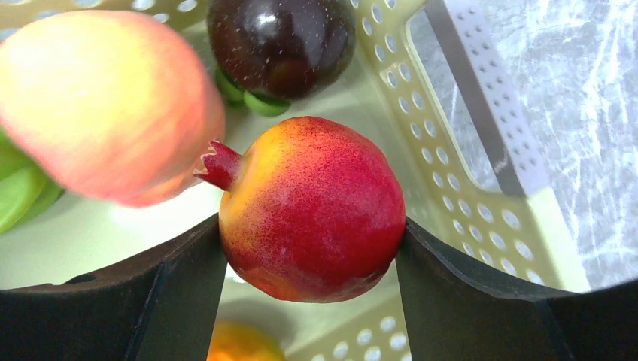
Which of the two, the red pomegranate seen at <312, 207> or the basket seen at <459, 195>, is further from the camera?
The basket.

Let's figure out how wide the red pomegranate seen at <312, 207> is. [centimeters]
About 6.4 centimeters.

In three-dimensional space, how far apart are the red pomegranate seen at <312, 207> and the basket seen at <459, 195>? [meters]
About 0.096 meters.

